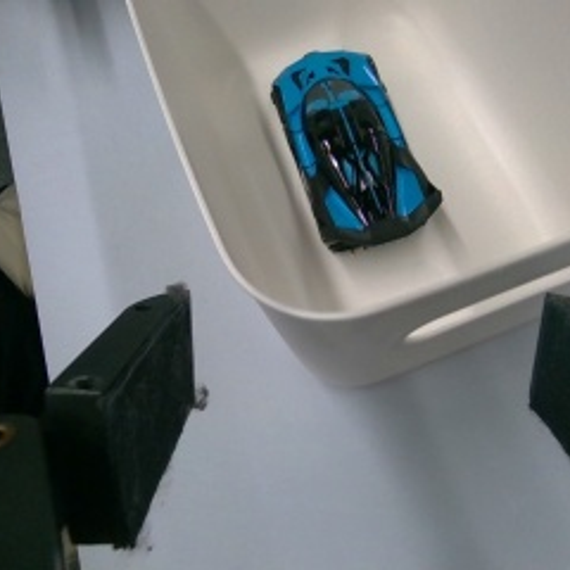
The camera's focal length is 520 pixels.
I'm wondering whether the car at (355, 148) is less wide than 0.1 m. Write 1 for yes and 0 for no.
1

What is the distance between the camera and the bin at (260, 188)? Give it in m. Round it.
0.33 m

